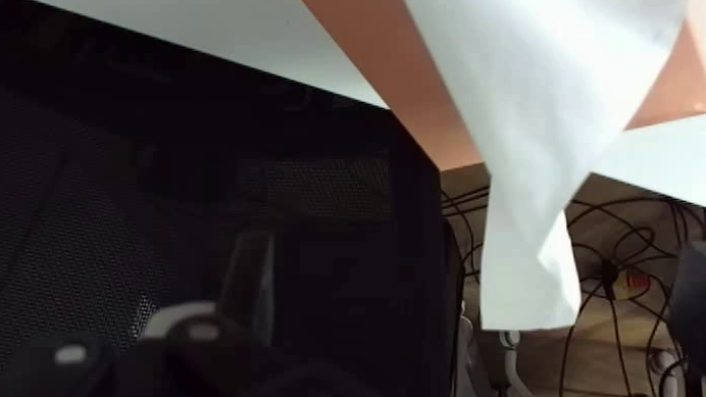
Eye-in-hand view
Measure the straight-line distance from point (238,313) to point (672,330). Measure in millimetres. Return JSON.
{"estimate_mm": 97}

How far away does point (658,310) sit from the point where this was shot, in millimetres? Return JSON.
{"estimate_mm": 1970}

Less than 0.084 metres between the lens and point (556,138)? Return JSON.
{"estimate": false}

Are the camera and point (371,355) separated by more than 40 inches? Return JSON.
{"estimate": false}

